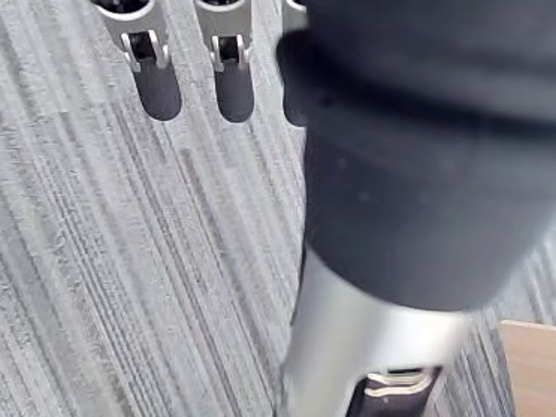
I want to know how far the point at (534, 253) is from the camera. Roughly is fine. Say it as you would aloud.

one hundred thirteen centimetres

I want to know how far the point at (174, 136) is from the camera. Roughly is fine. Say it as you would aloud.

sixty-three centimetres

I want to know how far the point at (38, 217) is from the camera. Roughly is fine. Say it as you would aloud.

fifty-three centimetres

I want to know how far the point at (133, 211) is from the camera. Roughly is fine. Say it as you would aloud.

fifty-nine centimetres

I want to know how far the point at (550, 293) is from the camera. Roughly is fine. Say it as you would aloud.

one hundred fifteen centimetres

